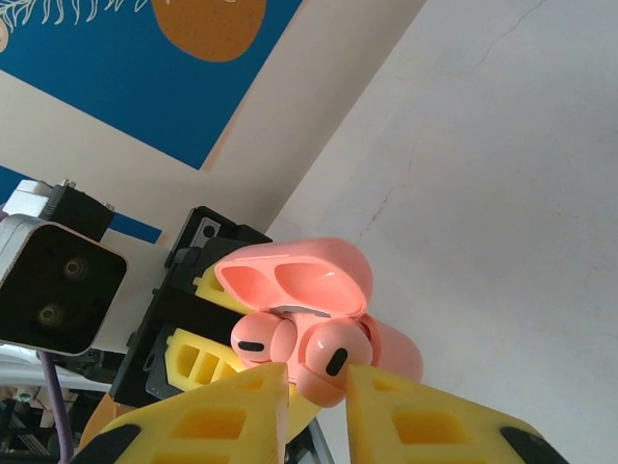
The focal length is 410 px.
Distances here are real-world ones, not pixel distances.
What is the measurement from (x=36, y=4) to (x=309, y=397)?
0.602m

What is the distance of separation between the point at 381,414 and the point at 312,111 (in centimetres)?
65.0

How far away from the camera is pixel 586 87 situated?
337mm

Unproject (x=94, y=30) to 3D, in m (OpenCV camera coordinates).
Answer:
(-0.277, -0.260, 0.523)

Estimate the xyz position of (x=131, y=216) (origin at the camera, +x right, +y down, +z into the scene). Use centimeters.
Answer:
(-28.7, -2.4, 65.8)

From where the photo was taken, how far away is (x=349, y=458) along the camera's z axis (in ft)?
1.245

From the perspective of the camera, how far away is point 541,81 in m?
0.373

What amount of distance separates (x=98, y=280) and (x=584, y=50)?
16.38 inches

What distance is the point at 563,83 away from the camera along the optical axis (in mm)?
355

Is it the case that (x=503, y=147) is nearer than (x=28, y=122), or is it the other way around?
(x=503, y=147)

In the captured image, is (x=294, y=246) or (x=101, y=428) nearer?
(x=294, y=246)

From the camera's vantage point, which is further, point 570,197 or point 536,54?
point 536,54

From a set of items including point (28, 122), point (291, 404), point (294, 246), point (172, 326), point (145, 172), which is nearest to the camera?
point (294, 246)

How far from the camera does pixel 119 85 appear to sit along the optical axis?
22.16 inches

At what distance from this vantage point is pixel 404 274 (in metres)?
0.414

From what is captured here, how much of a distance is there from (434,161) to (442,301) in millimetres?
158

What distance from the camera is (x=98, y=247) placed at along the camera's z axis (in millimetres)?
155

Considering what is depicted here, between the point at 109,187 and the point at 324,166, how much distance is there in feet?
1.085

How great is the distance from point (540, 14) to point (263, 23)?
358 millimetres

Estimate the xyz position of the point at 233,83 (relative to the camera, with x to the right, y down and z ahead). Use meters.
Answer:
(-0.113, -0.223, 0.612)

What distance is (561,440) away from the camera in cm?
25.8

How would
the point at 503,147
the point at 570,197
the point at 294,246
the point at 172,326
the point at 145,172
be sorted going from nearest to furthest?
the point at 294,246 < the point at 172,326 < the point at 570,197 < the point at 503,147 < the point at 145,172

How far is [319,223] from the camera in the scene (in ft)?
1.857
